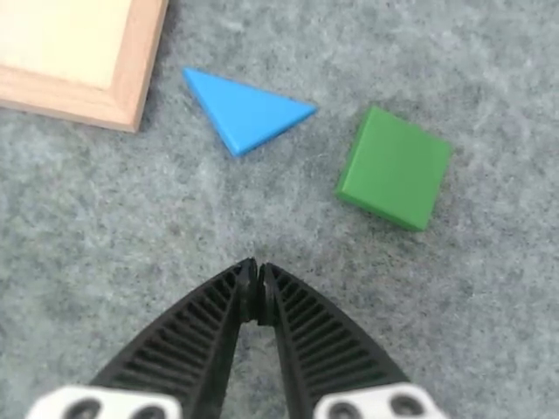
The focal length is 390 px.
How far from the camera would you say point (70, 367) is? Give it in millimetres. That's 124 mm.
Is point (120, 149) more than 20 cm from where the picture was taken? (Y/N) N
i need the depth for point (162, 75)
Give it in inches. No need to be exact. Close to 6 in.
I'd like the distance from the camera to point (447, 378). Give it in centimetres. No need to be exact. Estimated at 15 cm.
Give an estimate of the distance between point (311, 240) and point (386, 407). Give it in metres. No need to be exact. 0.08 m or so.
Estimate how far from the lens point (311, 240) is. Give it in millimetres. 145 mm from the camera.
